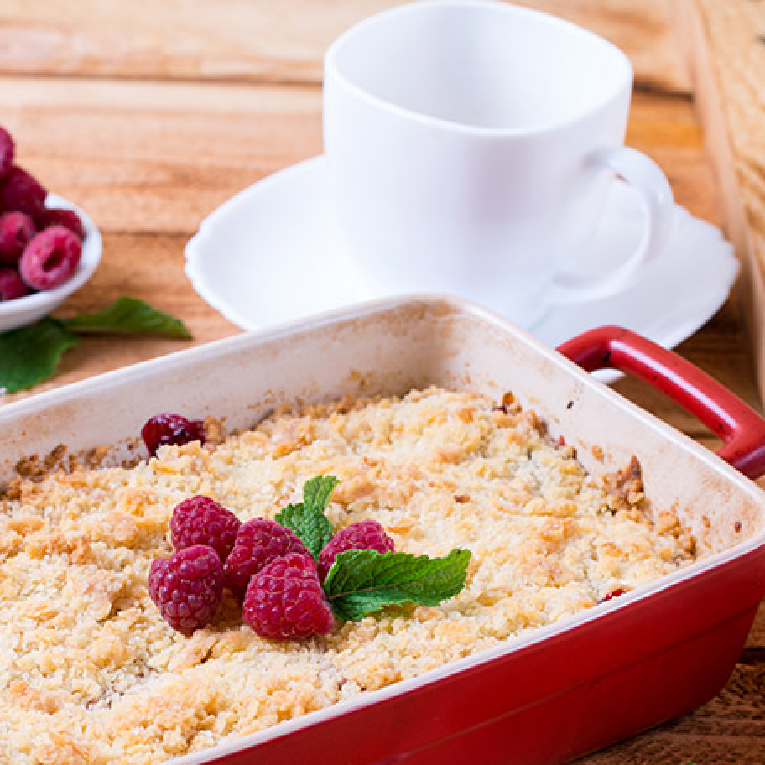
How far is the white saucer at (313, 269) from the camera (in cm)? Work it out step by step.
Opposite edges: (190, 238), (737, 269)
Actual size ≈ 14.6 cm
Size in pixels = √((737 - 190)² + (269 - 238)²) = 548 px
Focal length ≈ 3680 px
Distance from the camera = focal length × actual size / size in pixels = 3680 × 14.6 / 548 = 98.0 cm
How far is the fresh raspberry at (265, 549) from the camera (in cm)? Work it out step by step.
Opposite edges: (225, 584), (305, 545)
Actual size ≈ 1.9 cm
Size in pixels = √((305 - 225)² + (584 - 545)²) = 89 px
Distance from the camera = focal length × actual size / size in pixels = 3680 × 1.9 / 89 = 78.6 cm
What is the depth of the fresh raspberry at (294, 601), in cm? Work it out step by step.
Opposite edges: (242, 612), (333, 612)
Actual size ≈ 2.0 cm
Size in pixels = 333 - 242 = 91 px
Distance from the camera = focal length × actual size / size in pixels = 3680 × 2.0 / 91 = 80.9 cm
